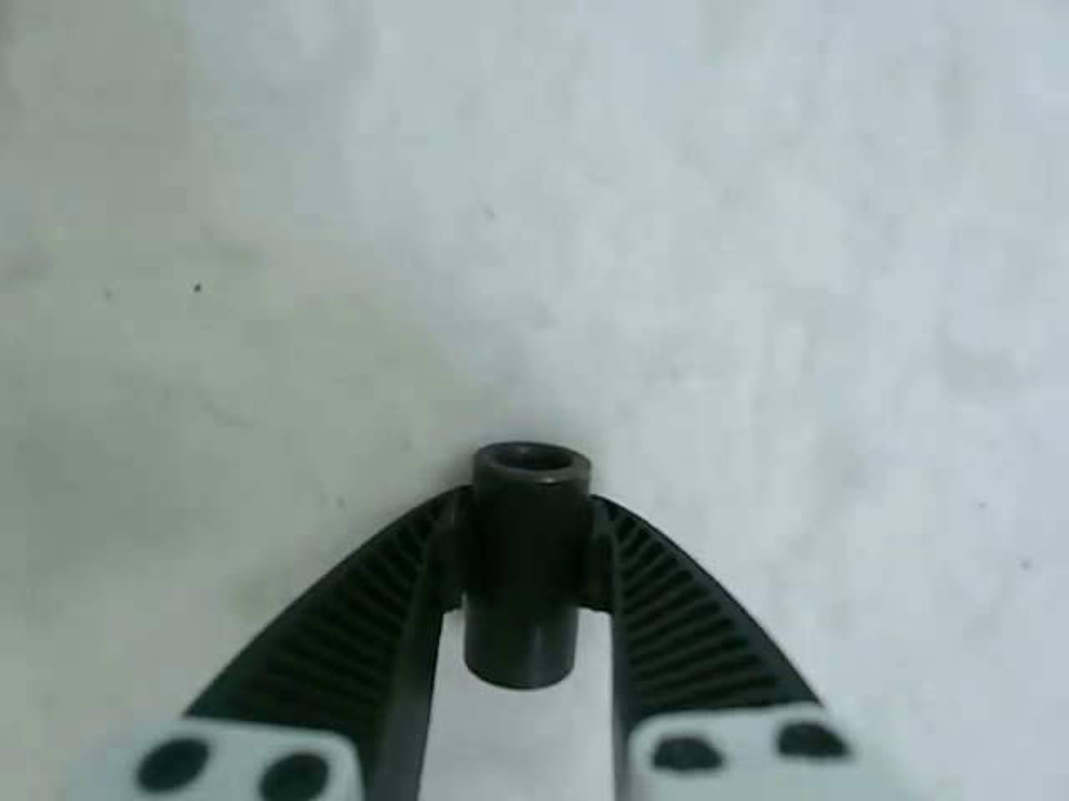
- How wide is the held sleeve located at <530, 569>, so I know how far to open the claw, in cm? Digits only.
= 1.9
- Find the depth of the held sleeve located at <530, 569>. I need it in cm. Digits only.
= 11.2
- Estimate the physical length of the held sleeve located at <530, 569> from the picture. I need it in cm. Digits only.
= 3.8
